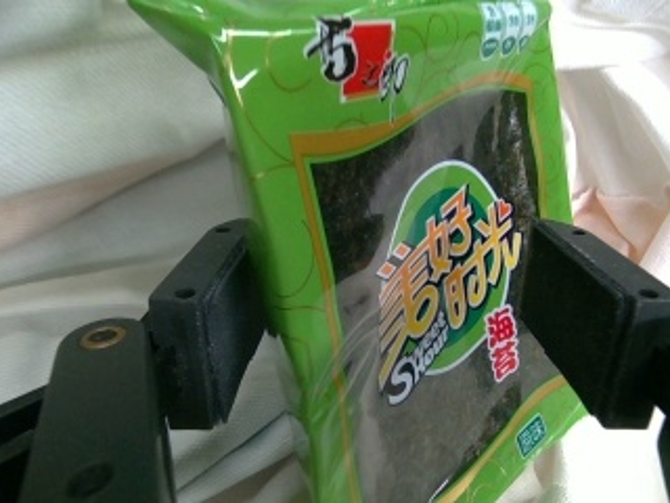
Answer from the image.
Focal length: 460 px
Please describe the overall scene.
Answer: A brightly coloured packaged food item stands between the two dark jaws of a gripper. Behind and beneath it lies loosely wrinkled, pale fabric.
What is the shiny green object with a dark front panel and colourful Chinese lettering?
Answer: It is a packet of seaweed snacks.
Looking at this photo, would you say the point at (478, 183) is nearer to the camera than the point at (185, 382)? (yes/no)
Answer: No.
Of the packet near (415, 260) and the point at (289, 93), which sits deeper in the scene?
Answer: The packet near (415, 260) is more distant.
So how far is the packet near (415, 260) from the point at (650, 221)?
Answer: Looks like 13.7 centimeters.
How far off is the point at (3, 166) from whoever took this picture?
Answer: Around 7.9 centimeters.
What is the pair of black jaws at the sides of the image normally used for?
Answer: Such jaws are normally used for gripping and holding objects.
